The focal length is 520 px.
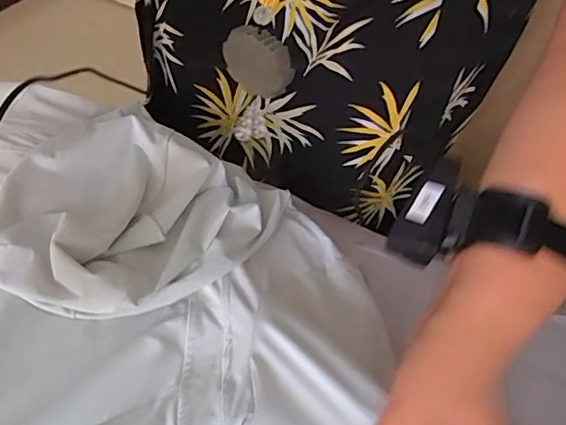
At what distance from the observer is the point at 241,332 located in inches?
15.65

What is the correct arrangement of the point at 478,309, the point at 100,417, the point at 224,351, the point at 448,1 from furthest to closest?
the point at 448,1
the point at 224,351
the point at 100,417
the point at 478,309

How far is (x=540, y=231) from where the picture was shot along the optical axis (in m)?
0.32

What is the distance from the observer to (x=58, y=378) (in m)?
0.35

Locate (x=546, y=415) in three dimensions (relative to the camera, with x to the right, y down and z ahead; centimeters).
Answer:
(19.4, 15.3, 45.0)

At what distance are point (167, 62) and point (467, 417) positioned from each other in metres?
0.49

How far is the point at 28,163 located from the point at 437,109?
416 mm

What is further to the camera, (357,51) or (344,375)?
(357,51)

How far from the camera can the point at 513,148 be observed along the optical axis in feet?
1.15

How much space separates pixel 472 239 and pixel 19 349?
314 mm

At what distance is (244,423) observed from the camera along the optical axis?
348 mm

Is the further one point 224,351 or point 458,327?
point 224,351

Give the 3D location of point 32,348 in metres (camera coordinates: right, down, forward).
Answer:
(-0.184, 0.100, 0.360)

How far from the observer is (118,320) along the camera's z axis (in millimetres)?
396

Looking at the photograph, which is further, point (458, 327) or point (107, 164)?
point (107, 164)

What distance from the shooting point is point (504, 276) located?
31.2 centimetres

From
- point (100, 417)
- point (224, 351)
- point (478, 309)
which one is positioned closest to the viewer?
point (478, 309)

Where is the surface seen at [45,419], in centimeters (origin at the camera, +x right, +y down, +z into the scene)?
(-16.0, 13.9, 33.3)

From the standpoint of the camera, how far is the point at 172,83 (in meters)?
0.62

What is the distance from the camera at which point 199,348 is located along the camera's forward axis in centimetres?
39.6

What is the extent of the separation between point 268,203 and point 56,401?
27.1cm

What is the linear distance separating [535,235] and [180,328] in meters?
0.24

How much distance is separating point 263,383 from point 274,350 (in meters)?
0.03
